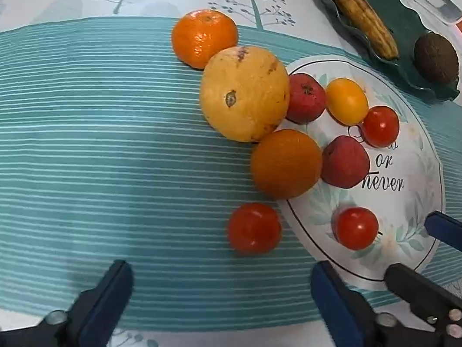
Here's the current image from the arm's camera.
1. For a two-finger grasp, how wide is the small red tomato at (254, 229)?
3 centimeters
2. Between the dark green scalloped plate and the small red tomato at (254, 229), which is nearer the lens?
Closer: the small red tomato
